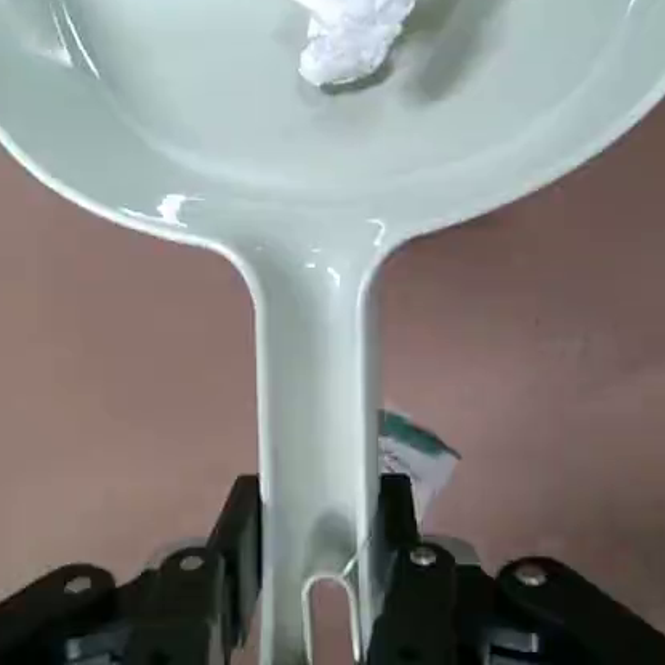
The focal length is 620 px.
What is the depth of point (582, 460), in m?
0.305
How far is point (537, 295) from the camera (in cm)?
29.6
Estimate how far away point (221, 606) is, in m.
0.107
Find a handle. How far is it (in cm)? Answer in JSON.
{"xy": [311, 289], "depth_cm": 15.2}
